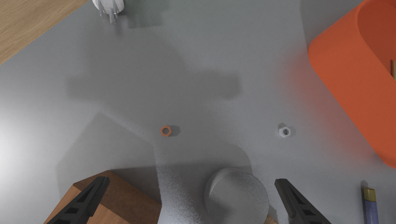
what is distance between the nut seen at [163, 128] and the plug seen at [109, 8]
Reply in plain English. It's about 13.1 cm.
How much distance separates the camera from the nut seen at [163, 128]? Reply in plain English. I'd estimate 18.0 cm.
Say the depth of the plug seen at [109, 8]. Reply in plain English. Depth: 18.6 cm.
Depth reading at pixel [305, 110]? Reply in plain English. Close to 20.3 cm.
